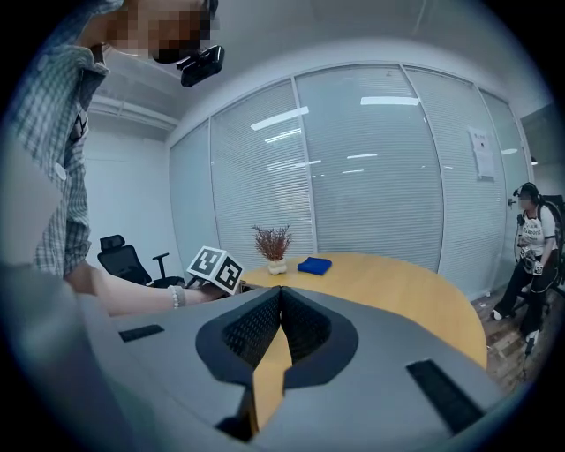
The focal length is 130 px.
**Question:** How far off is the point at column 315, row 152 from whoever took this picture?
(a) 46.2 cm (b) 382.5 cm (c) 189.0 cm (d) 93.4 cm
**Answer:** d

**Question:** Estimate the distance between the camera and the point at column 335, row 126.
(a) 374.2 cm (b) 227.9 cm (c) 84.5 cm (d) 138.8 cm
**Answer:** c

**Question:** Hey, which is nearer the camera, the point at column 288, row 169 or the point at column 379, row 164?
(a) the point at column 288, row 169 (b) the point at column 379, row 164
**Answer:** b

